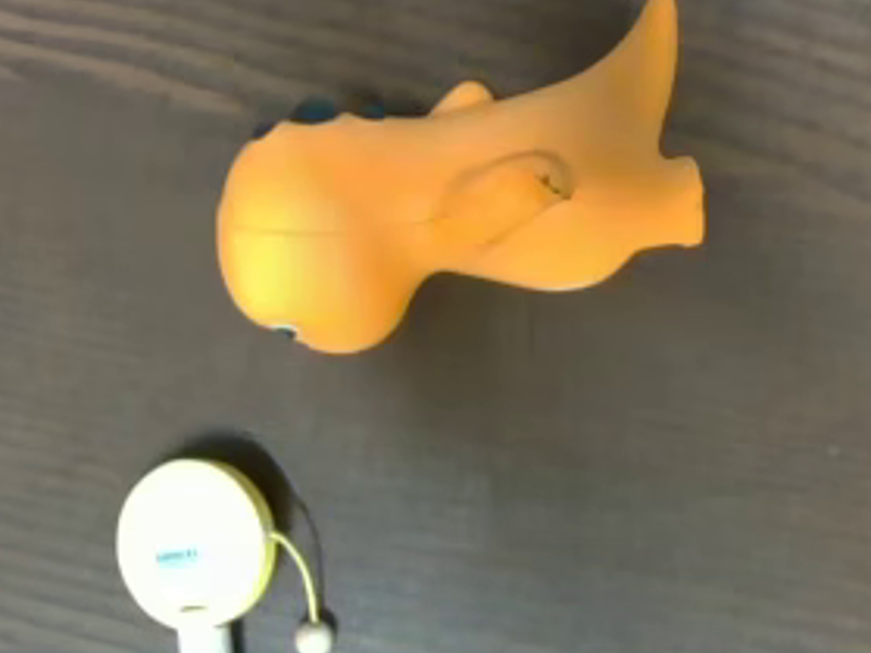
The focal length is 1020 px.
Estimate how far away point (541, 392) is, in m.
0.332
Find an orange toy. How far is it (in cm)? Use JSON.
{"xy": [522, 189], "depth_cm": 26.0}
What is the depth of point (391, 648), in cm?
31.7
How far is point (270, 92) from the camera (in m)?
0.339
